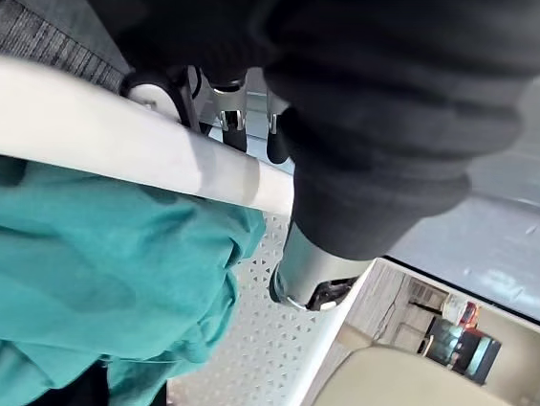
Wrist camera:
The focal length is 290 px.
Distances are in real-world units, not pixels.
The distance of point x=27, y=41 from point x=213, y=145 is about twenty-two inches.
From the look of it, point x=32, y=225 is four inches from the camera.
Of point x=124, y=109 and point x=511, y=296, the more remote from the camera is point x=511, y=296.
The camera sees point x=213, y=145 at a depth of four inches.
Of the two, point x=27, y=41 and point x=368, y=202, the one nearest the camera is point x=368, y=202.
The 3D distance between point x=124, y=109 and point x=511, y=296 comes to fifteen inches.
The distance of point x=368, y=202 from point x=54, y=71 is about three inches.
